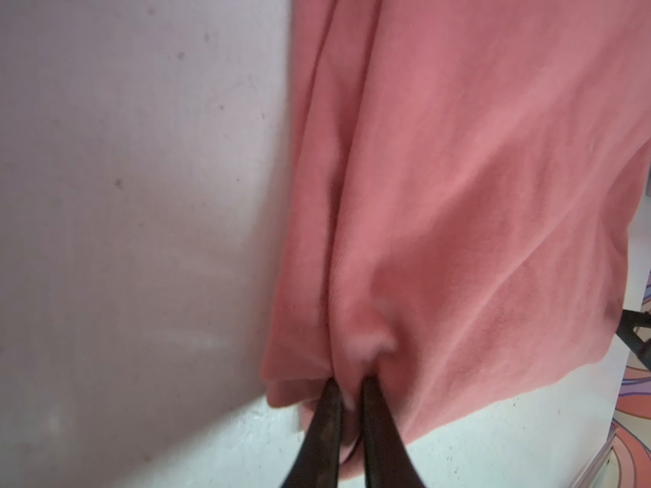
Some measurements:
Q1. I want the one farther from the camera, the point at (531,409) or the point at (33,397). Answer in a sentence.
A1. It's the point at (531,409).

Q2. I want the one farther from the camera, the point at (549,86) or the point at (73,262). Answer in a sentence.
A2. It's the point at (549,86).

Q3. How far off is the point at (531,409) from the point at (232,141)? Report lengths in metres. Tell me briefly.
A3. approx 0.310m

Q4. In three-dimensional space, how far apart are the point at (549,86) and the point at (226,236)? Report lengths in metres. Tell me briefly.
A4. Just about 0.123m.

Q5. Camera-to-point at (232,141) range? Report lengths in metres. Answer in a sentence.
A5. The depth is 0.076m.

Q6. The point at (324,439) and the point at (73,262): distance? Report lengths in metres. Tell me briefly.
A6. Approximately 0.069m.

